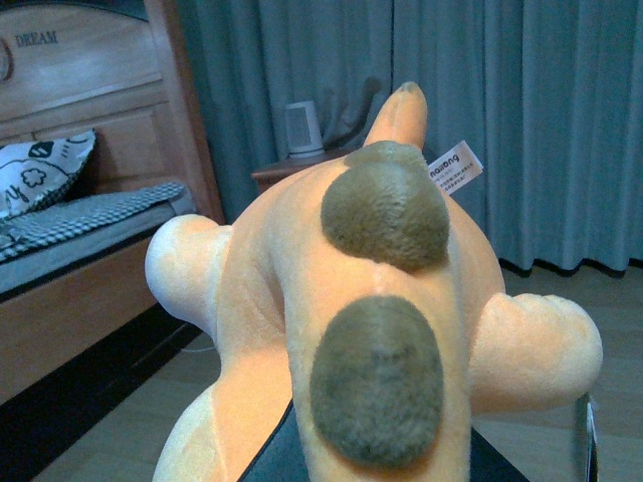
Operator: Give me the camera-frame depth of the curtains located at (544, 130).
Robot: ~50.9in
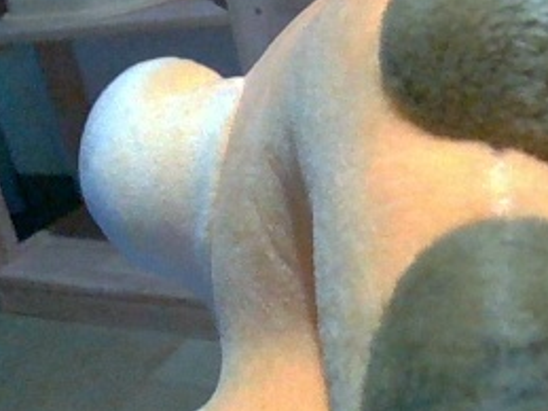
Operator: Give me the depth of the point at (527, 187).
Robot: ~2.7in
